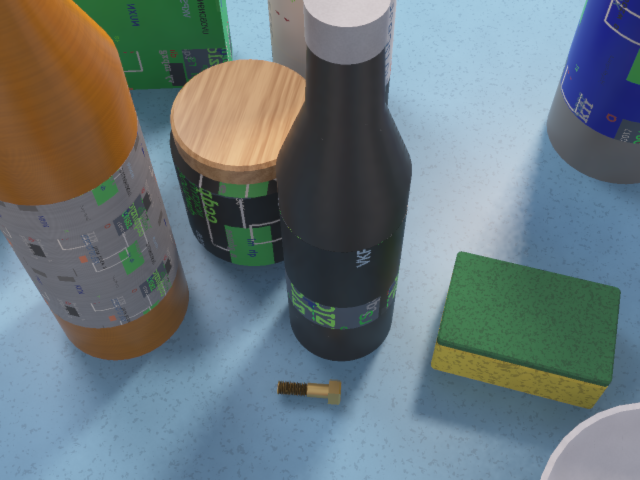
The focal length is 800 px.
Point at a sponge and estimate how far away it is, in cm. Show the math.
Pixel: (528, 330)
Opposite edges: (443, 310), (614, 350)
Size in the image = sqrt((614 - 443)^2 + (350 - 310)^2) = 176 px
Actual size ≈ 8.9 cm
Distance = focal length * actual size / size in the image = 800 * 8.9 / 176 = 40.5 cm
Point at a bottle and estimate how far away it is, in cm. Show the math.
Pixel: (343, 185)
Opposite edges: (277, 181), (410, 181)
Size in the image = 410 - 277 = 133 px
Actual size ≈ 5.7 cm
Distance = focal length * actual size / size in the image = 800 * 5.7 / 133 = 34.3 cm
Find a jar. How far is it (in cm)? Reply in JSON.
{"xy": [235, 155], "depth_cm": 41.1}
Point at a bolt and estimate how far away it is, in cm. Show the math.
Pixel: (313, 390)
Opposite edges: (278, 382), (340, 392)
Size in the image = sqrt((340 - 278)^2 + (392 - 382)^2) = 63 px
Actual size ≈ 3.5 cm
Distance = focal length * actual size / size in the image = 800 * 3.5 / 63 = 44.4 cm
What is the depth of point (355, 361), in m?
0.45
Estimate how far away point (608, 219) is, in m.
0.50
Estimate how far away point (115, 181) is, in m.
0.34
